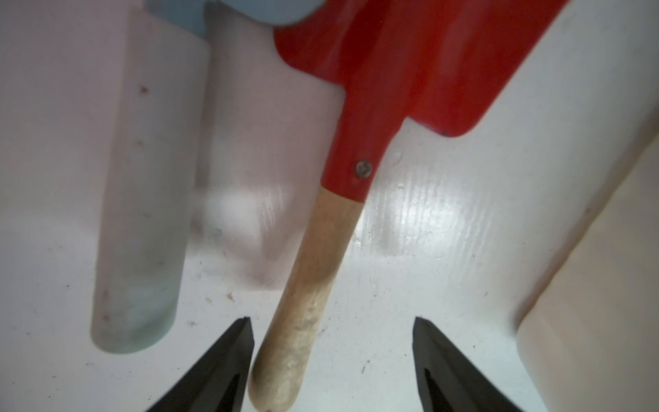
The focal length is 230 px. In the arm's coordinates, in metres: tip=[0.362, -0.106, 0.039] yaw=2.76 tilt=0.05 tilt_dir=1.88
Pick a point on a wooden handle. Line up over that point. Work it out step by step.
Wooden handle: at (307, 284)
Spot straight below the gripper: (328, 279)
Error right in the picture ~ -0.008 m
Error up in the picture ~ 0.028 m, after correcting for the viewing angle (in raw pixels, the point is below the landing spot)
Picture right, in the arm's axes = (cos(yaw), sin(yaw)) = (cos(2.76), sin(2.76)) = (-0.928, 0.372)
Picture up, in the arm's axes = (-sin(yaw), cos(yaw)) = (-0.372, -0.928)
Move = error right * picture right + error up * picture up = -0.008 * (-0.928, 0.372) + 0.028 * (-0.372, -0.928) = (-0.003, -0.029) m
Goal = tip + move = (0.362, -0.106) + (-0.003, -0.029) = (0.359, -0.135) m
Length of the move = sqrt((-0.003)**2 + (-0.029)**2) = 0.029 m
Lined up before the move (within 0.02 m)? 0.029 >= 0.02, so no
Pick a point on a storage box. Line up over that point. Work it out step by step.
Storage box: at (588, 321)
Spot straight below the gripper: (328, 279)
Error right in the picture ~ 0.107 m
Error up in the picture ~ 0.003 m
Picture right, in the arm's axes = (cos(yaw), sin(yaw)) = (cos(2.76), sin(2.76)) = (-0.928, 0.372)
Picture up, in the arm's axes = (-sin(yaw), cos(yaw)) = (-0.372, -0.928)
Move = error right * picture right + error up * picture up = 0.107 * (-0.928, 0.372) + 0.003 * (-0.372, -0.928) = (-0.100, 0.037) m
Goal = tip + move = (0.362, -0.106) + (-0.100, 0.037) = (0.262, -0.069) m
Length of the move = sqrt((-0.100)**2 + 0.037**2) = 0.107 m
Lined up before the move (within 0.02 m)? 0.107 >= 0.02, so no
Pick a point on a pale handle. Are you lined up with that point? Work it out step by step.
Pale handle: at (139, 249)
Spot straight below the gripper: (328, 279)
Error right in the picture ~ -0.056 m
Error up in the picture ~ 0.046 m
Picture right, in the arm's axes = (cos(yaw), sin(yaw)) = (cos(2.76), sin(2.76)) = (-0.928, 0.372)
Picture up, in the arm's axes = (-sin(yaw), cos(yaw)) = (-0.372, -0.928)
Move = error right * picture right + error up * picture up = -0.056 * (-0.928, 0.372) + 0.046 * (-0.372, -0.928) = (0.035, -0.064) m
Goal = tip + move = (0.362, -0.106) + (0.035, -0.064) = (0.397, -0.170) m
Length of the move = sqrt(0.035**2 + (-0.064)**2) = 0.073 m
Lined up (within 0.02 m)? 0.073 >= 0.02, so no
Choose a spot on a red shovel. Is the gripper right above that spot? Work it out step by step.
Red shovel: at (409, 64)
Spot straight below the gripper: (328, 279)
Error right in the picture ~ 0.023 m
Error up in the picture ~ 0.090 m
Picture right, in the arm's axes = (cos(yaw), sin(yaw)) = (cos(2.76), sin(2.76)) = (-0.928, 0.372)
Picture up, in the arm's axes = (-sin(yaw), cos(yaw)) = (-0.372, -0.928)
Move = error right * picture right + error up * picture up = 0.023 * (-0.928, 0.372) + 0.090 * (-0.372, -0.928) = (-0.055, -0.075) m
Goal = tip + move = (0.362, -0.106) + (-0.055, -0.075) = (0.307, -0.181) m
Length of the move = sqrt((-0.055)**2 + (-0.075)**2) = 0.093 m
Lined up (within 0.02 m)? 0.093 >= 0.02, so no
